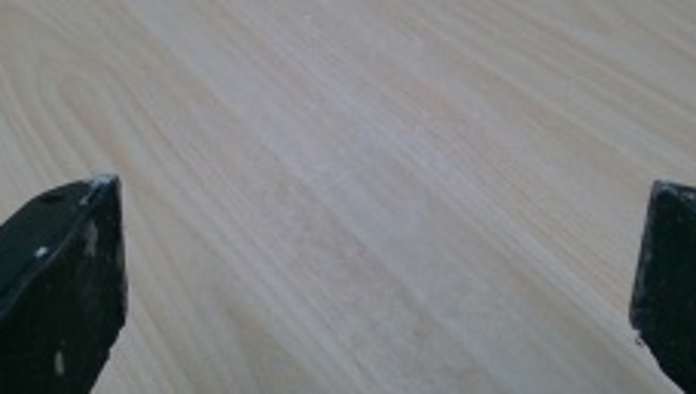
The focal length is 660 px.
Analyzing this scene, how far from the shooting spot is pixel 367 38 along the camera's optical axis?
22.7 centimetres

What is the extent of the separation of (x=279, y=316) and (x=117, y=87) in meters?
0.097

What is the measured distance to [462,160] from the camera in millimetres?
196

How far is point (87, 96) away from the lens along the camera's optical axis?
0.677 feet

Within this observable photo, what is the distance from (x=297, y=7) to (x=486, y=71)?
71 mm

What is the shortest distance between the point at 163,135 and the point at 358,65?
68 millimetres

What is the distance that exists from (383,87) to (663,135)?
0.284 feet

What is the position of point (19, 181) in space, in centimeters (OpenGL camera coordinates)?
(-9.4, 0.4, -18.5)

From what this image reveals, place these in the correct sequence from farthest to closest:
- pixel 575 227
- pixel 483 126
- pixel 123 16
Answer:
pixel 123 16 > pixel 483 126 > pixel 575 227

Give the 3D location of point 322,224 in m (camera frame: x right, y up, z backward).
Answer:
(-0.007, -0.007, -0.181)

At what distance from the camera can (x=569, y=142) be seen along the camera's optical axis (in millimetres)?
202

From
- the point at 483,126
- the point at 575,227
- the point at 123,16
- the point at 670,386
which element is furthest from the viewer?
the point at 123,16

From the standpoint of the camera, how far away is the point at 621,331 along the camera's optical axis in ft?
0.545

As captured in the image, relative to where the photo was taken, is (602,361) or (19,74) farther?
(19,74)

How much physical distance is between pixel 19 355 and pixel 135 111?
0.146 m

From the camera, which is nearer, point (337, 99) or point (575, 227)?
point (575, 227)

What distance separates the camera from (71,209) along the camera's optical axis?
8.3 cm

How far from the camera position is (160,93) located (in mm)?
208

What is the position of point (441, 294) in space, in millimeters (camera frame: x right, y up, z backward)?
(23, -24, -170)

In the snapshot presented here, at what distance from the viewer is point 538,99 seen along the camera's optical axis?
0.212 meters

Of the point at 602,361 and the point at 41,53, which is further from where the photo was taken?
the point at 41,53

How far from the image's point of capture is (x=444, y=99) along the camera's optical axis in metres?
0.211
